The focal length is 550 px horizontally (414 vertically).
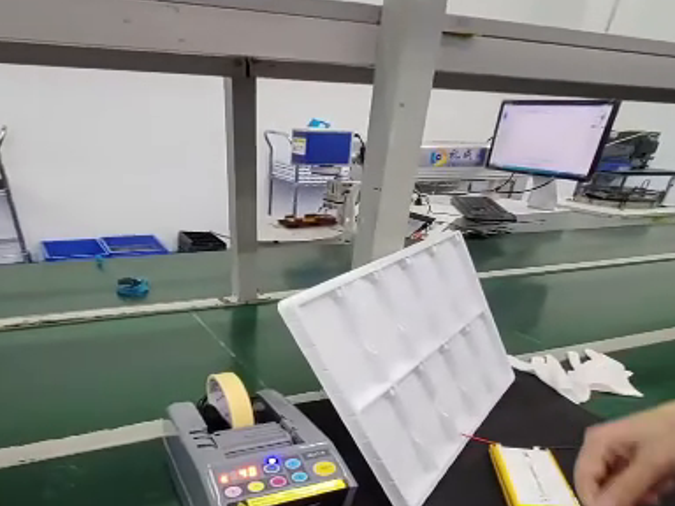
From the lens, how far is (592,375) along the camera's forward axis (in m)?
0.837

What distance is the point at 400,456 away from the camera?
48.8 cm

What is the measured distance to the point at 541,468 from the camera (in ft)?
1.810

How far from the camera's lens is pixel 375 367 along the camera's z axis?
20.25 inches

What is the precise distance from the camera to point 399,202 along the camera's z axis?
0.613m

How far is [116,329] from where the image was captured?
2.824 feet

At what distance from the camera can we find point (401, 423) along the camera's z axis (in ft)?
1.715

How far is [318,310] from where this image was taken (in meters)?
0.482
